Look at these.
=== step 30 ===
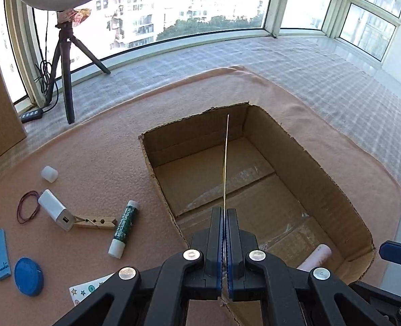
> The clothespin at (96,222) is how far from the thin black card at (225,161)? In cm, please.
That's roughly 18.8 cm.
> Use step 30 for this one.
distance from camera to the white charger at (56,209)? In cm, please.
It's about 20.0 cm away.
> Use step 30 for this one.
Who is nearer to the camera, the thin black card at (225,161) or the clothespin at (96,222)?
The clothespin is in front.
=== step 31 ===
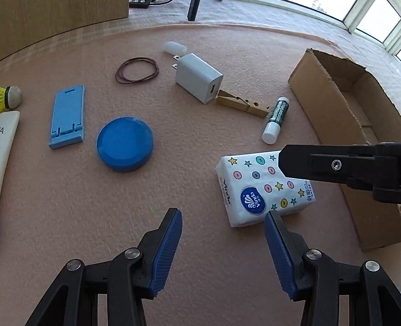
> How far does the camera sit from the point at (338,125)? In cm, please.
It's about 18.8 cm away.
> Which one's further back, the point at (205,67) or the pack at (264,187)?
The point at (205,67), by depth.
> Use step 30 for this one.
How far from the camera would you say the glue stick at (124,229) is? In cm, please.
Depth: 21.4 cm.
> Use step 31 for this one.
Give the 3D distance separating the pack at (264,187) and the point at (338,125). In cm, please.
It comes to 12.3 cm.
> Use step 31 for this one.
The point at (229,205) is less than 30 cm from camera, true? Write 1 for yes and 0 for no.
1
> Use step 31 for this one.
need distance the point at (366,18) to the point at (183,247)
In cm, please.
About 131.7 cm apart.
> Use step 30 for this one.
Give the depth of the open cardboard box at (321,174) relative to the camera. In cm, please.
About 21.5 cm from the camera.
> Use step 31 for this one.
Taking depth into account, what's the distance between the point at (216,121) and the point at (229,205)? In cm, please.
About 9.3 cm apart.
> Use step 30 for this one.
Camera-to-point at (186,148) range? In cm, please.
It's roughly 28.5 cm from the lens.
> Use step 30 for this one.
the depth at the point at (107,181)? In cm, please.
Somewhere near 26.7 cm.
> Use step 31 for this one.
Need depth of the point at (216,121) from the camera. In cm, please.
Maybe 20.8 cm.
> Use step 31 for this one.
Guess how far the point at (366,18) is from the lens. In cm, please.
63.5 cm, roughly.
